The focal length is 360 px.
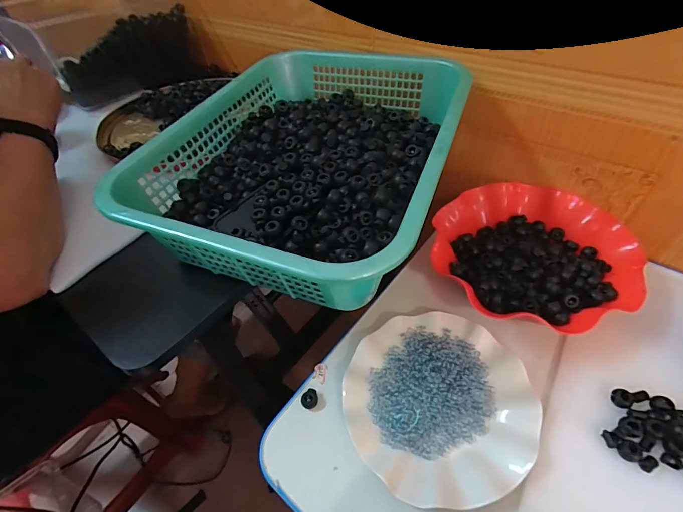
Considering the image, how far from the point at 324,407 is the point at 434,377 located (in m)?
0.119

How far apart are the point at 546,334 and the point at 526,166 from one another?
23.0 cm

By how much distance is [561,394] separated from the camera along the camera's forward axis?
363 mm

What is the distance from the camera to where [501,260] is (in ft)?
1.434

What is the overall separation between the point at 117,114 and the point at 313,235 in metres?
0.504

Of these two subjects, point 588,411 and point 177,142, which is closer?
point 588,411

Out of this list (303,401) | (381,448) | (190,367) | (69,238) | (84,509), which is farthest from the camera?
(190,367)

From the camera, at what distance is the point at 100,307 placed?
0.368m

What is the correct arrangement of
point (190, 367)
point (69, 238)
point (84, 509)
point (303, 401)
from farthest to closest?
point (190, 367), point (84, 509), point (69, 238), point (303, 401)

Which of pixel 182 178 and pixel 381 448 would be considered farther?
pixel 182 178

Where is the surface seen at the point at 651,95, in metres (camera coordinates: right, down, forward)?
(0.322, -0.167, 0.372)

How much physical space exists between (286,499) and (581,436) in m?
0.278

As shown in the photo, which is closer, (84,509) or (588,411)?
(588,411)

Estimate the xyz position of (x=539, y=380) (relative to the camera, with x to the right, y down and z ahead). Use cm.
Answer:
(20.9, 13.2, 37.7)

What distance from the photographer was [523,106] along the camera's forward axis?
17.84 inches

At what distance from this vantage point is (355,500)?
32.5cm

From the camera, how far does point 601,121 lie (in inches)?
16.16

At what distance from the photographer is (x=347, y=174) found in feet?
1.216

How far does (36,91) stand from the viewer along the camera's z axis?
46.2 centimetres

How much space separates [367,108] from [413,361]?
36.6 centimetres

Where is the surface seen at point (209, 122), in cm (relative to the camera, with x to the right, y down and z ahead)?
(-16.0, -16.1, 43.4)

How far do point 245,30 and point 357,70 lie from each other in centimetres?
31.0

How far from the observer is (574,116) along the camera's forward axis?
1.396 feet
